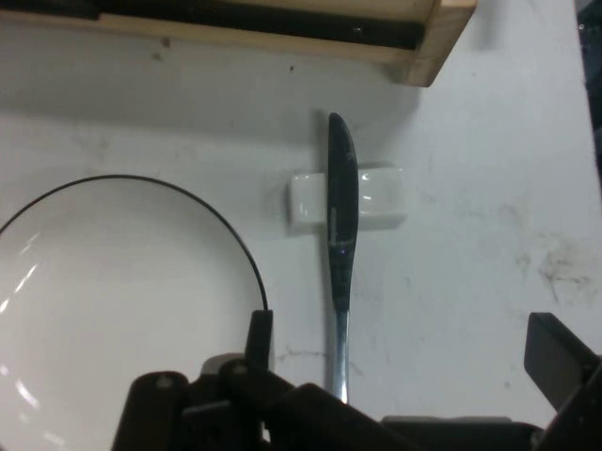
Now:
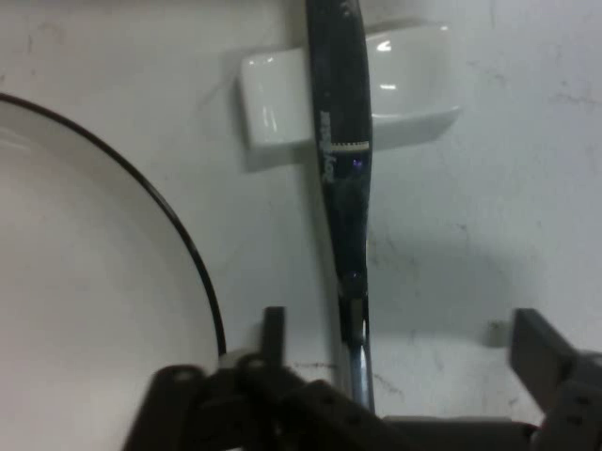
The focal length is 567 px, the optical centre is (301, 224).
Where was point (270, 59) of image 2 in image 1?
[307, 176]
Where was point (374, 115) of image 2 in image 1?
[360, 211]
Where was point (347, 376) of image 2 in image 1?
[334, 362]
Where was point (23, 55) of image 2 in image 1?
[171, 163]
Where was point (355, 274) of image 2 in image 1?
[342, 300]
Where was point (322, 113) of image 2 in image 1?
[332, 208]
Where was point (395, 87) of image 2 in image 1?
[371, 198]
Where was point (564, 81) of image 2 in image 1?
[469, 203]
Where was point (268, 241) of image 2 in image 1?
[295, 277]
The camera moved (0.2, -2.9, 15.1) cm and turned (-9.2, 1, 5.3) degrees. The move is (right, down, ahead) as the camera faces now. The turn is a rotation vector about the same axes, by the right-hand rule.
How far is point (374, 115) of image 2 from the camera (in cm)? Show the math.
Same point in image 1: (360, 211)
Lens distortion: small
With the camera's turn undone = (360, 211) rotated by (9.2, -1, -5.3) degrees = (345, 114)
Parallax in x = 345 − 374 = -29 px
Pixels from centre = 345 − 301 = 44 px
Depth = (focal length × move right − pixels from centre × move ahead) / parallax = (567 × 0.2 − 44 × 15.1) / (-29) = (113.4 − 664.4) / (-29) = -551 / (-29) = 19.0 cm
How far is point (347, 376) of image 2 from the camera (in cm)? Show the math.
Same point in image 1: (334, 362)
Lens distortion: small
With the camera's turn undone = (334, 362) rotated by (9.2, -1, -5.3) degrees = (332, 265)
Parallax in y = 265 − 376 = -111 px
Pixels from centre = 265 − 224 = 41 px
Depth = (focal length × move down − pixels from centre × move ahead) / parallax = (567 × (-2.9) − 41 × 15.1) / (-111) = (-1644.3 − 619.1) / (-111) = -2263.4 / (-111) = 20.4 cm
